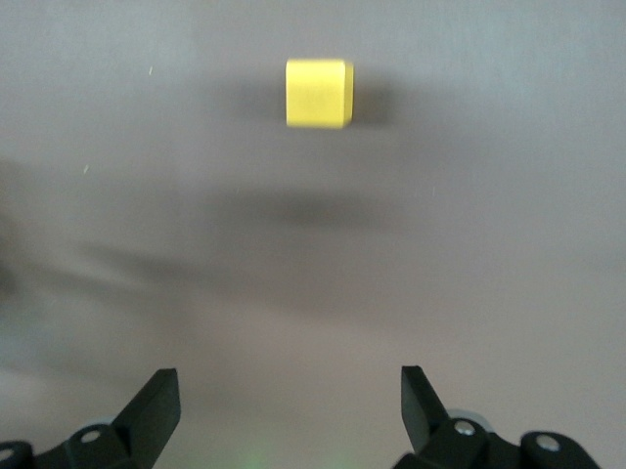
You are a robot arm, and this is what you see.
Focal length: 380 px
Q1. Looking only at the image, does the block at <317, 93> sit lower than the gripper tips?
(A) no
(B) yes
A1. A

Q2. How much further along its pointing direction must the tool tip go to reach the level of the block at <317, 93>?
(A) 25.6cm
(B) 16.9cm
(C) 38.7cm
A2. B

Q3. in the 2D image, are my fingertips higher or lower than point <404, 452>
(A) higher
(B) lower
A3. A

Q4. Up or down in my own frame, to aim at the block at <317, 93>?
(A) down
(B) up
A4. B

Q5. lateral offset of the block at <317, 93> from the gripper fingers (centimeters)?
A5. 1.4cm right

